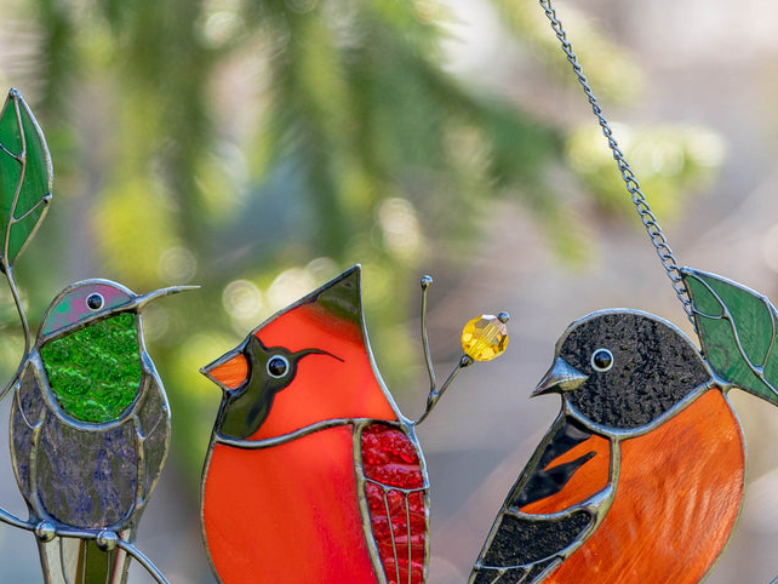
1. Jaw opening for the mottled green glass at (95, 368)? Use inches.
0.9 inches, roughly.
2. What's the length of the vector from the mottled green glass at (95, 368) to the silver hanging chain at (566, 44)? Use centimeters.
Best guess: 12.1 centimeters.
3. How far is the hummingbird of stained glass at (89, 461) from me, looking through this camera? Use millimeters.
Maybe 390 millimeters.
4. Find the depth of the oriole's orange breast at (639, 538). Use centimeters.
About 38.4 centimeters.
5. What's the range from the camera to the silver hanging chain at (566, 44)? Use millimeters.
Somewhere near 386 millimeters.
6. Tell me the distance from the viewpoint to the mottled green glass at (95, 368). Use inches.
The mottled green glass at (95, 368) sits about 15.3 inches away.
